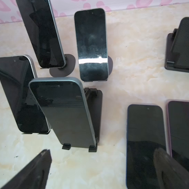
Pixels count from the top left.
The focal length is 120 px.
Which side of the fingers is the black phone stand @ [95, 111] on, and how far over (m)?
left 0.01 metres
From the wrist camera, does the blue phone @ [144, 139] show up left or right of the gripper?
right
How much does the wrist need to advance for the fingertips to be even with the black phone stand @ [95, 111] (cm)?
16 centimetres
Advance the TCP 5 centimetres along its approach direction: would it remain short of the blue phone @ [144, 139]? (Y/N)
Y
